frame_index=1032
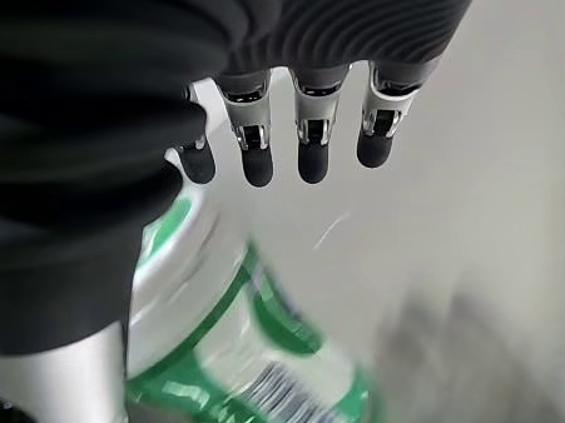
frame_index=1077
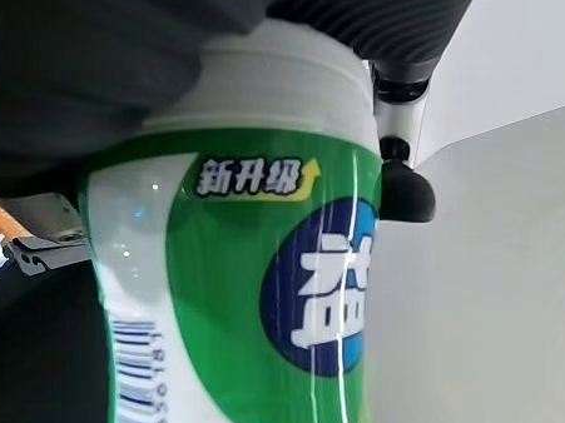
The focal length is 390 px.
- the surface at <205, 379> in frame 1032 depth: 10.7 cm.
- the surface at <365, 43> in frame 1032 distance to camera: 8.0 cm.
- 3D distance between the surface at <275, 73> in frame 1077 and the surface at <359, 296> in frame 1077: 4.4 cm.
